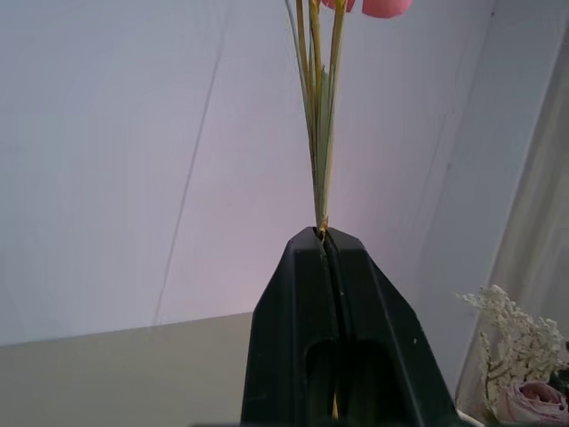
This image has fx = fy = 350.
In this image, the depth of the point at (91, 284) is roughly 585 mm.
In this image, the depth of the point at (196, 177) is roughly 679 mm.
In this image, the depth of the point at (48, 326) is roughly 551 mm.
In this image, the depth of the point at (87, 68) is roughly 499 mm.
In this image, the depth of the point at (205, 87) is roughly 637 mm.
